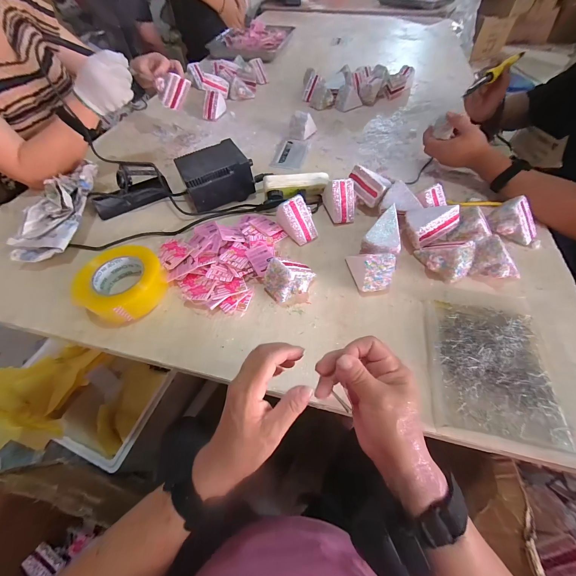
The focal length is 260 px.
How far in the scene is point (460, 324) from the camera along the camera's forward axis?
40.8 centimetres

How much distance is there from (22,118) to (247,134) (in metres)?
0.570

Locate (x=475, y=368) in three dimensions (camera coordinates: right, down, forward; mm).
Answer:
(264, 113, 362)

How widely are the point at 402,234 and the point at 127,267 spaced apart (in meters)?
0.545

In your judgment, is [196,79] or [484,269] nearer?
[484,269]

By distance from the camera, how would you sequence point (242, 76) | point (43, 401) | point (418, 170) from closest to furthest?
point (418, 170)
point (43, 401)
point (242, 76)

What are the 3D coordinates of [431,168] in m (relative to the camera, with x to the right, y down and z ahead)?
(0.390, -0.325, 0.700)

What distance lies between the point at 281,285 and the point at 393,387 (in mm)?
231

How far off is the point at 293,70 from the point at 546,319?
1502mm

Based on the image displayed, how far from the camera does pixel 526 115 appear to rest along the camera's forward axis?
0.897 m

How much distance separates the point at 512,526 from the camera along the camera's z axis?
0.361m

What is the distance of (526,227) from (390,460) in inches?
21.57

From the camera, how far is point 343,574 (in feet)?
0.933

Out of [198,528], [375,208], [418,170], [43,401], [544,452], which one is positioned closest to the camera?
[544,452]

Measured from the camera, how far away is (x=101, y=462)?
2.393 ft

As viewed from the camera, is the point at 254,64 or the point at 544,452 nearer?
the point at 544,452

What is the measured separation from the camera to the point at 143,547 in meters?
0.240

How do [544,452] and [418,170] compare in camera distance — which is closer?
[544,452]

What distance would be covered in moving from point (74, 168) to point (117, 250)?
371mm

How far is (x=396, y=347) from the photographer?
1.305ft

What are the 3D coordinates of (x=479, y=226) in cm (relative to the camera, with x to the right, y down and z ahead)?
(35.6, -11.4, 47.6)

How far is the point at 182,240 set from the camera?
52.5 centimetres

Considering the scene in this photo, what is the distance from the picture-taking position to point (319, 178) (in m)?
0.561
